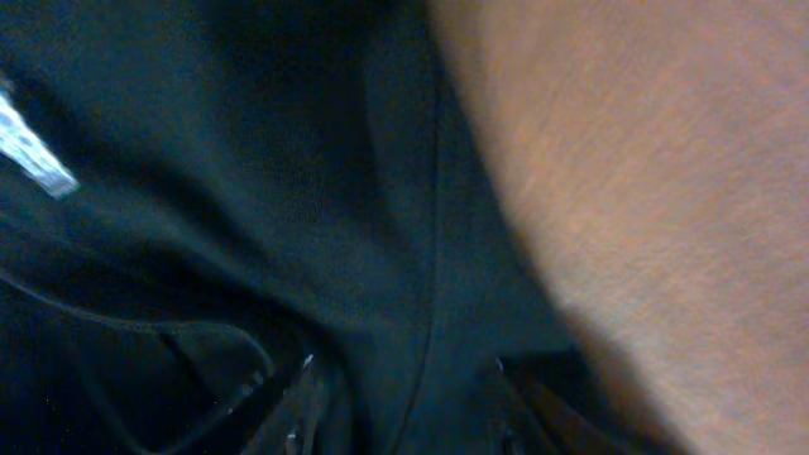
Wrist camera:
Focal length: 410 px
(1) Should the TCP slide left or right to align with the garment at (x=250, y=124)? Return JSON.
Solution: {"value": "left"}
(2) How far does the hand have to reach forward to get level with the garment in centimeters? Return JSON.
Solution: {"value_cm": 5.6}
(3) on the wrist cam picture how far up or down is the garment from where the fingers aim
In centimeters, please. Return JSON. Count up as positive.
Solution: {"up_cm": 4.7}
